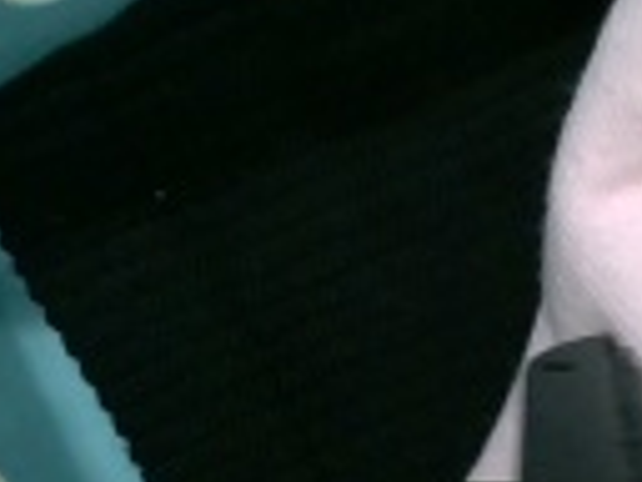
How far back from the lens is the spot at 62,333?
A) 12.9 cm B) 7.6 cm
A) 12.9 cm
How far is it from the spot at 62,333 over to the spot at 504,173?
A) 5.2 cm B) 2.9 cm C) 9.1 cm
A) 5.2 cm
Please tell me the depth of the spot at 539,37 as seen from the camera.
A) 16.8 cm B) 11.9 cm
B) 11.9 cm
